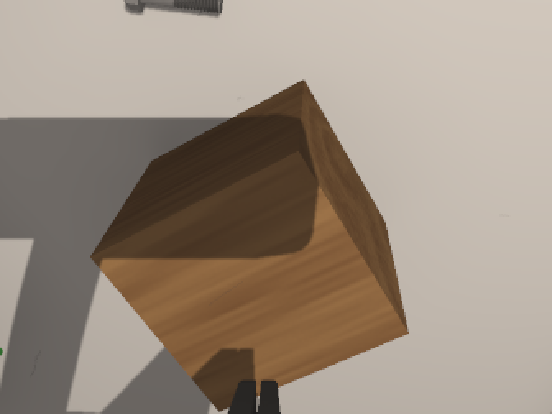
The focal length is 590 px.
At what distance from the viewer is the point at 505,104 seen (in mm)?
154

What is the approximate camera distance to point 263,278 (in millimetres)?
125

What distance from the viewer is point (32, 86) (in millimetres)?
161

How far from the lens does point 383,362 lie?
0.653ft

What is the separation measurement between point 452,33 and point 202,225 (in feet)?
0.267

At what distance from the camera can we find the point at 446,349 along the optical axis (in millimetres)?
195

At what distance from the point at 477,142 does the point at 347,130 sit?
3.6 cm

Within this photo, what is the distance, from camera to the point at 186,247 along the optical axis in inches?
4.84

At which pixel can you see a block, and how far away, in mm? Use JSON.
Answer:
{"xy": [257, 250], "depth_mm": 122}

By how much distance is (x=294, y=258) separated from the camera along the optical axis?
0.123 metres

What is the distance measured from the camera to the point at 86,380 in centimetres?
21.0

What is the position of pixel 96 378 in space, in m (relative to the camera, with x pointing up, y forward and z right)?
(-0.059, 0.210, -0.061)

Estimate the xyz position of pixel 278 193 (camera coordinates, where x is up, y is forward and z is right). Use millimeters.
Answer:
(3, 116, 1)
